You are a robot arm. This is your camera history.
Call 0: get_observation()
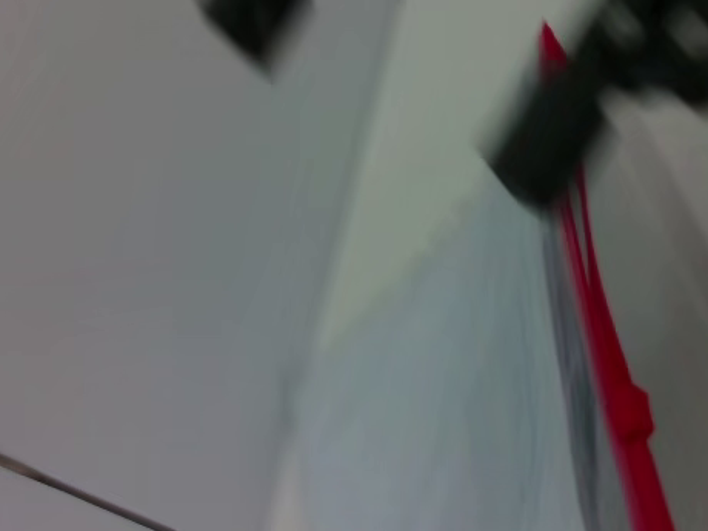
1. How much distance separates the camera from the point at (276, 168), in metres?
0.552 meters.
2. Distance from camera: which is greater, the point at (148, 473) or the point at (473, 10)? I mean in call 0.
The point at (473, 10).
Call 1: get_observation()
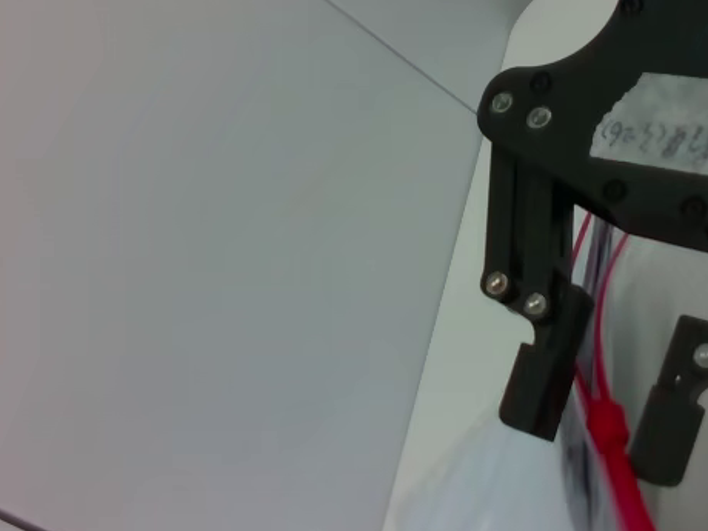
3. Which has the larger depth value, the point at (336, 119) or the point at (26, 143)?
The point at (336, 119).
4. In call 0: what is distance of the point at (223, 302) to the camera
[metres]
0.511 meters.
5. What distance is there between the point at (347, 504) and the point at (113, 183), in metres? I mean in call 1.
0.224 meters.
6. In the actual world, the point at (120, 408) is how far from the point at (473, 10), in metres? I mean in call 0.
0.301 meters.
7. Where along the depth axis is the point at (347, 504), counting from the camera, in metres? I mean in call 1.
0.540 meters.
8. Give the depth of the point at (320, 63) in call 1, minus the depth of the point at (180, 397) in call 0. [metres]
0.134 meters.
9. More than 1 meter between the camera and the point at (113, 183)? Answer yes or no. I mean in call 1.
No.
